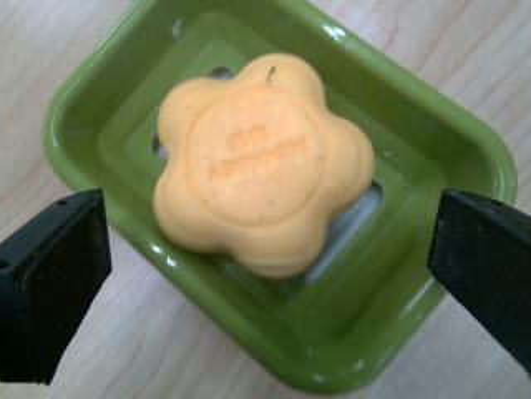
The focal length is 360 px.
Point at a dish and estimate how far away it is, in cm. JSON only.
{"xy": [460, 142], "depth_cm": 10.0}
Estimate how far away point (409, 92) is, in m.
0.099
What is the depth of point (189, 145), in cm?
10.1
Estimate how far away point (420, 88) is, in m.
0.098
